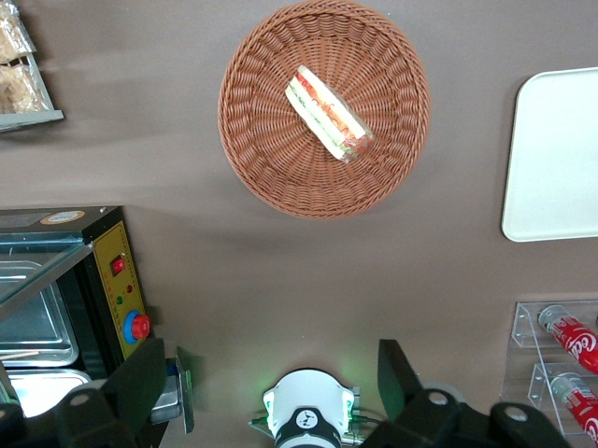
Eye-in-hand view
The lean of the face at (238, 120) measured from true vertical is 32°.
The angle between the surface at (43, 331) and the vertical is 87°.
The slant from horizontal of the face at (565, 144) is 0°.
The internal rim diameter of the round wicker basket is 27 cm.
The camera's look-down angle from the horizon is 69°.
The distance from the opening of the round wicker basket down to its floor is 5 cm.
